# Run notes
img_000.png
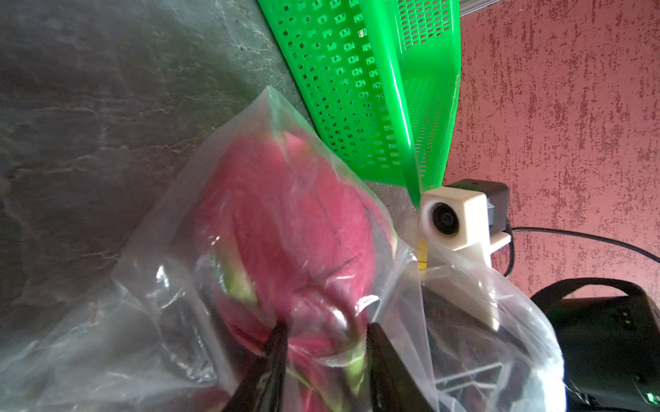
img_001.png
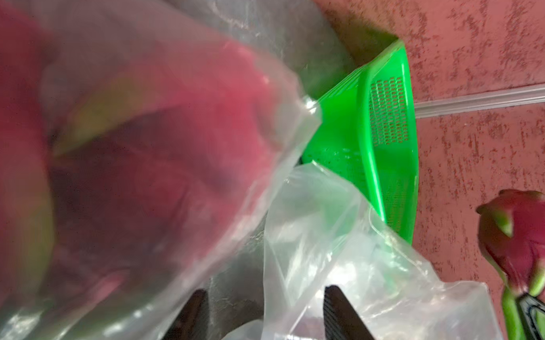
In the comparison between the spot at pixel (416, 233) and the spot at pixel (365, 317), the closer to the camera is the spot at pixel (365, 317).
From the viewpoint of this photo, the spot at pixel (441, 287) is 227 mm away.
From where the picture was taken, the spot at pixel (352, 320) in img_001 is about 80 mm away.
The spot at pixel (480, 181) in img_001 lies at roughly 699 mm from the camera.
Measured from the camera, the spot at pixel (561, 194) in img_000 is 513 mm away.
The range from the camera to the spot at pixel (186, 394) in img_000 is 117 mm.
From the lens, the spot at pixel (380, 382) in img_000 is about 74 mm away.
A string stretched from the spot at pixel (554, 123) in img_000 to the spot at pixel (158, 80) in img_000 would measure 706 mm.
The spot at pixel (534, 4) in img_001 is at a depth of 387 mm.
